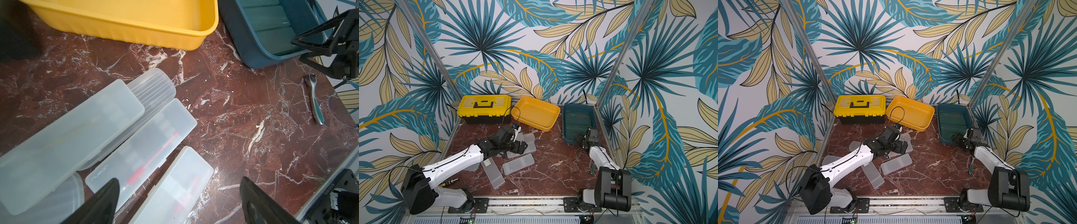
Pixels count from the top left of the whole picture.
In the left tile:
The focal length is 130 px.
the white cases at (147, 147) left/right from fingers: left 2.2 inches
approach-axis distance from the fingertips to the white cases at (147, 147): 4.4 inches
